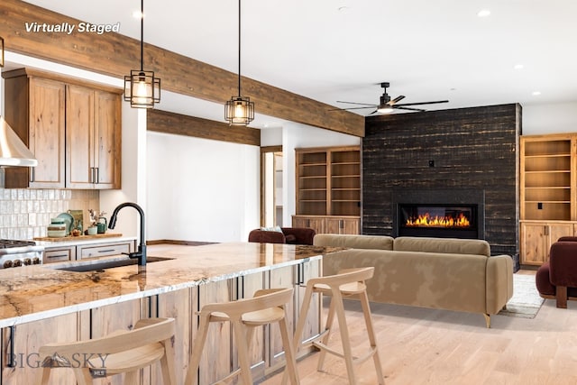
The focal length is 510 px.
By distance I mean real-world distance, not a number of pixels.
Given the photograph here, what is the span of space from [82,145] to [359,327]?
343 cm

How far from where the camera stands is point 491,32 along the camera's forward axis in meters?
4.87

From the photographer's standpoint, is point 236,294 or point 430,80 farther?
point 430,80

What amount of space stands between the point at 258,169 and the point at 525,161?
228 inches

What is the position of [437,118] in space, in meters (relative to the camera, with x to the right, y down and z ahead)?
(2.74, -1.36, 9.34)

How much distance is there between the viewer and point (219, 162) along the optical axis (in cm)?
1213

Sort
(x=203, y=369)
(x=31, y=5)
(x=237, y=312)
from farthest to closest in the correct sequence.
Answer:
(x=31, y=5) → (x=203, y=369) → (x=237, y=312)

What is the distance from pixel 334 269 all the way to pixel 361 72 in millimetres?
2525

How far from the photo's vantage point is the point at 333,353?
3.13 m

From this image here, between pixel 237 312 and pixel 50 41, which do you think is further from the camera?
pixel 50 41

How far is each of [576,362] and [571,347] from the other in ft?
1.38

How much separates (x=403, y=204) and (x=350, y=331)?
5.35m

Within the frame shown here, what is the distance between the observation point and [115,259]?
3.28 metres

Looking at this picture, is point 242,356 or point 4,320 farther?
point 242,356

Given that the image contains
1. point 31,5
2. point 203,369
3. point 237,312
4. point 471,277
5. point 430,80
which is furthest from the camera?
point 430,80

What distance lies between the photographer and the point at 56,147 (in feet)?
16.9

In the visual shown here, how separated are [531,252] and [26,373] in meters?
8.24

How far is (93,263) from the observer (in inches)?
123

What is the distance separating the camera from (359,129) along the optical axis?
32.0ft

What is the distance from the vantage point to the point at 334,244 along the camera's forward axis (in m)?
5.68

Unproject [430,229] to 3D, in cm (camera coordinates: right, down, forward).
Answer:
(265, 69, 949)

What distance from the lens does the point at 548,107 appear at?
28.6ft

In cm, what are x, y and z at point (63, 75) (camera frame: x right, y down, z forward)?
(-227, -118, 512)
